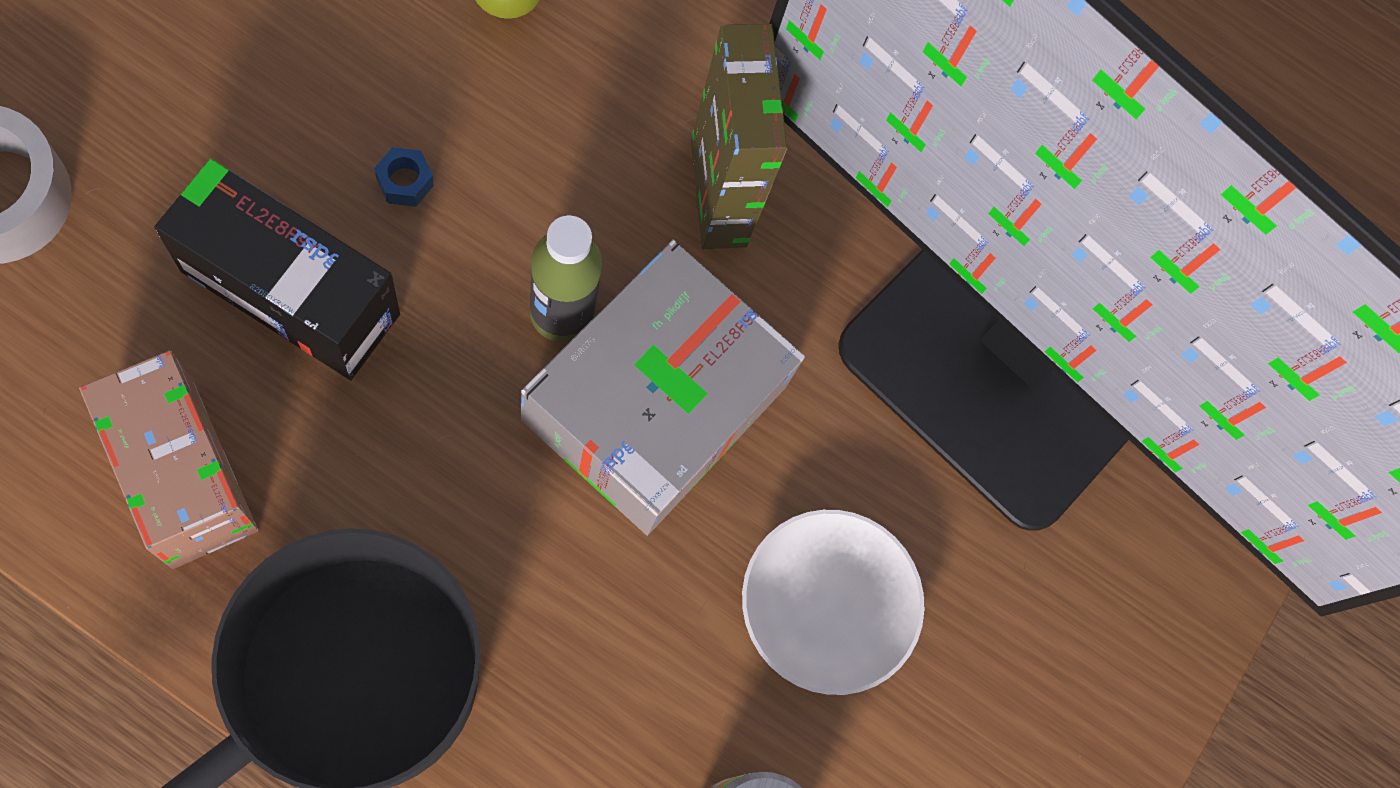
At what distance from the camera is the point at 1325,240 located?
78.3 cm

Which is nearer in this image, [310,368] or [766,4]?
[310,368]

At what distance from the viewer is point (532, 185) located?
3.850ft

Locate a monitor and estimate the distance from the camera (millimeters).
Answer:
[1110, 275], 954 millimeters

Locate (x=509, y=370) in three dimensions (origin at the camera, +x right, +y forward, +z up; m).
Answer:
(-0.144, 1.129, 0.018)

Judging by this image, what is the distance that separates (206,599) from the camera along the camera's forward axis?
105.5cm

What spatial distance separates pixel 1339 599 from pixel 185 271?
2.822 ft

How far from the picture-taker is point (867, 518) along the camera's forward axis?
1.096m

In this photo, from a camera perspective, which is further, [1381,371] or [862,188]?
[862,188]

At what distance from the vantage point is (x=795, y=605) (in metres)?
1.102

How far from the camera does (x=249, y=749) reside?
94.4 cm

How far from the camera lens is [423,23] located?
3.940ft

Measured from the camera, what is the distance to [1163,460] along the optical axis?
3.525ft

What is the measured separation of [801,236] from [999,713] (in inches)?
15.65

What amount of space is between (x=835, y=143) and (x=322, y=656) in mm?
521

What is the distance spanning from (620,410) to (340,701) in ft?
0.927

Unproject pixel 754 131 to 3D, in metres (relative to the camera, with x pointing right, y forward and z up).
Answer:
(0.037, 1.008, 0.177)

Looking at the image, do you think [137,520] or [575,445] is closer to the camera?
[137,520]
